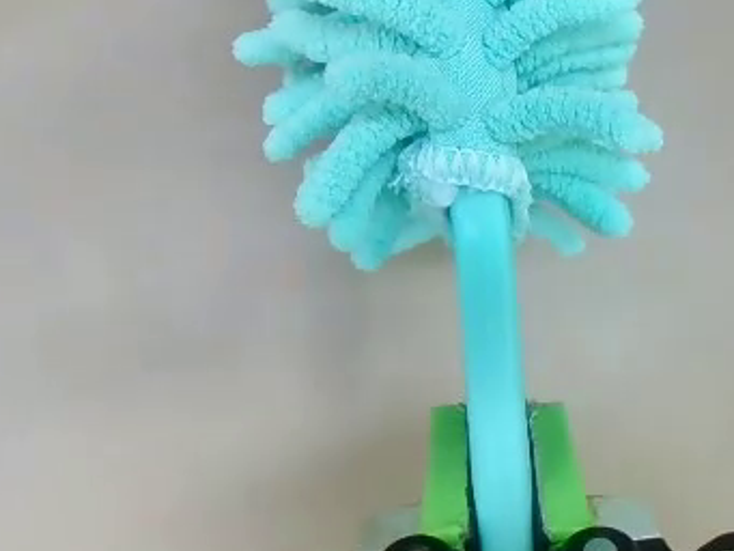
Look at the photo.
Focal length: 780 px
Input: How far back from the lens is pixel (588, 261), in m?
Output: 0.250
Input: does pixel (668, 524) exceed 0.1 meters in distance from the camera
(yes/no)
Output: yes
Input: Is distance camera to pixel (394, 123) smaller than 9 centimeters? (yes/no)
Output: no
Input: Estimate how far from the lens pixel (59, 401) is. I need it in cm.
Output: 25.1
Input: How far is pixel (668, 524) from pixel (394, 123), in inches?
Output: 7.9
